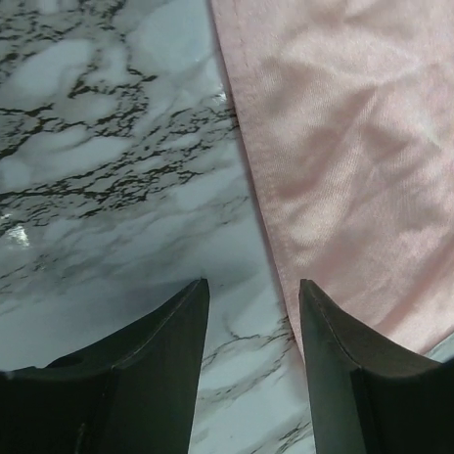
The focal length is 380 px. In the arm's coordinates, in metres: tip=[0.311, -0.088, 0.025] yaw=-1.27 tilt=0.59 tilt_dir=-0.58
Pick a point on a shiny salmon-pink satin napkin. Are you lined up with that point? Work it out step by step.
Shiny salmon-pink satin napkin: pixel (407, 124)
Going straight down, the gripper lands at: (237, 273)
Error right in the picture: about 0.080 m
Error up in the picture: about 0.053 m
Picture right, in the arm's axes = (cos(yaw), sin(yaw)) = (cos(-1.27), sin(-1.27)) = (0.296, -0.955)
Picture up, in the arm's axes = (-sin(yaw), cos(yaw)) = (0.955, 0.296)
Move = error right * picture right + error up * picture up = 0.080 * (0.296, -0.955) + 0.053 * (0.955, 0.296) = (0.074, -0.061) m
Goal = tip + move = (0.311, -0.088) + (0.074, -0.061) = (0.385, -0.149) m
Length of the move = sqrt(0.074^2 + (-0.061)^2) = 0.096 m
Lined up (within 0.02 m)? 0.096 >= 0.02, so no
